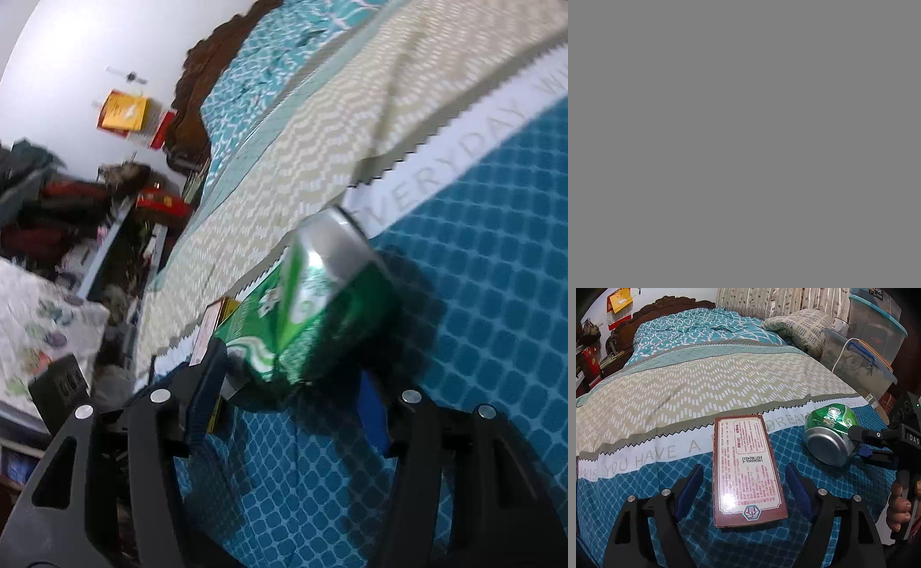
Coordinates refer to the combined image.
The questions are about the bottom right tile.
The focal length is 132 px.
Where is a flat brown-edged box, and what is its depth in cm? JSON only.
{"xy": [747, 469], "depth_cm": 11.4}
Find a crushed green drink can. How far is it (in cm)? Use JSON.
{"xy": [830, 434], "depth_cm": 12.5}
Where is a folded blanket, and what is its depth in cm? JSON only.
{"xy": [802, 329], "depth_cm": 50.3}
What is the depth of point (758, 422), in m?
0.154
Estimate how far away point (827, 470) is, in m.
0.152
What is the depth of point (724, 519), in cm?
8.4
